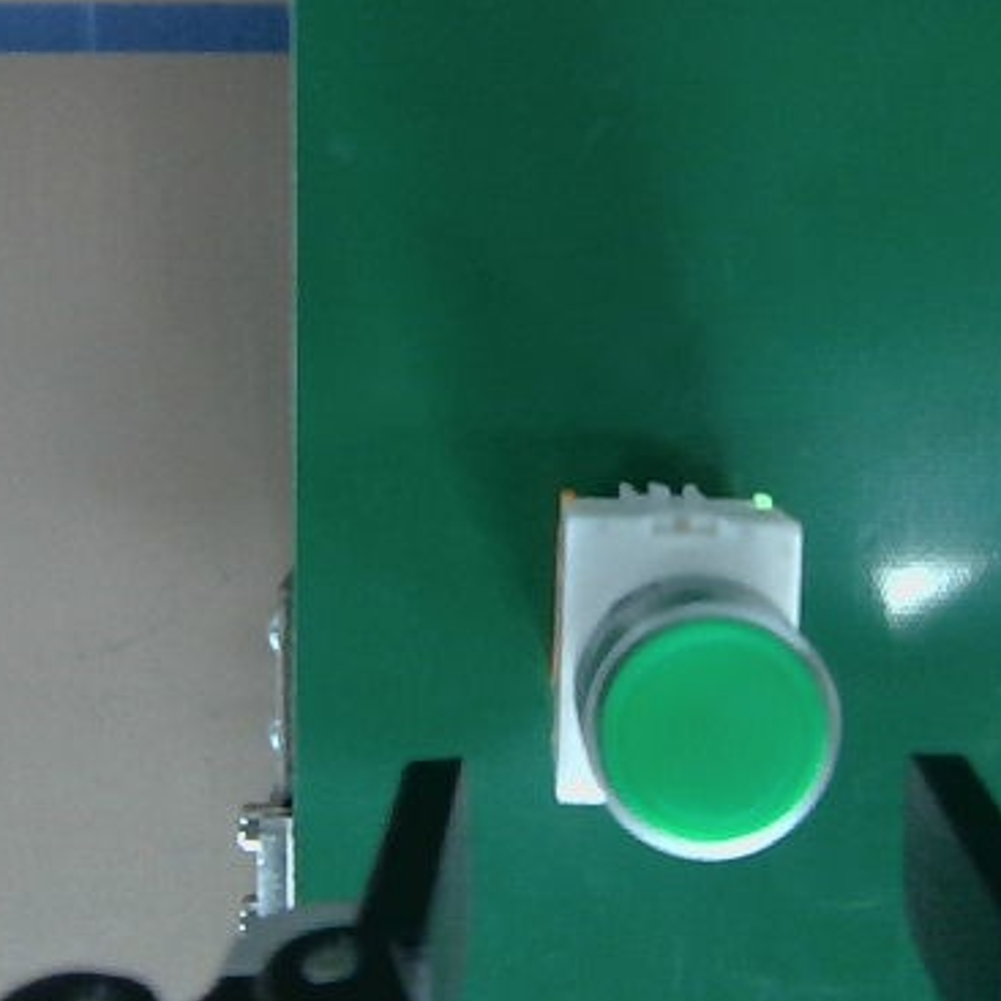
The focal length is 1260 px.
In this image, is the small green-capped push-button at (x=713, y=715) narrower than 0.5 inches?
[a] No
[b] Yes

[a] No

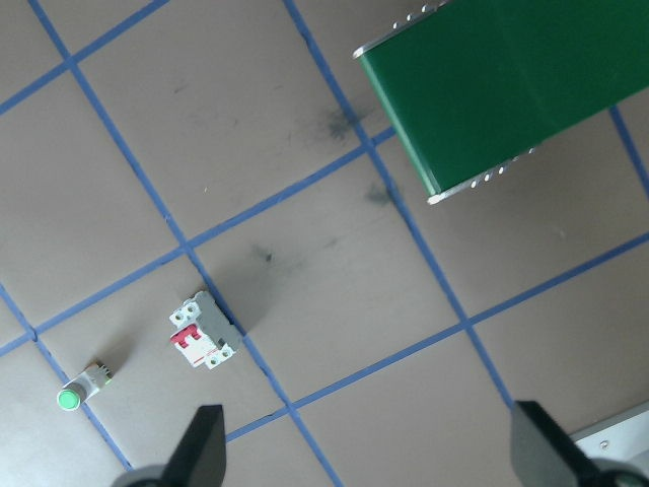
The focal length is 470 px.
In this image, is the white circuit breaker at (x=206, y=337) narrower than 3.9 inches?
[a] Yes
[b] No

[a] Yes

